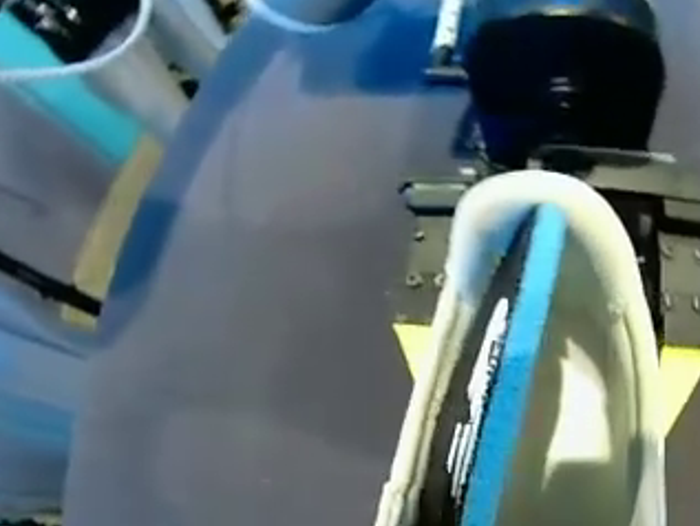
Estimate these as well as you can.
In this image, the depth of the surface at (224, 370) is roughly 27 cm.
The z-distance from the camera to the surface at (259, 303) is 28 cm.
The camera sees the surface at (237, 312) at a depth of 29 cm.
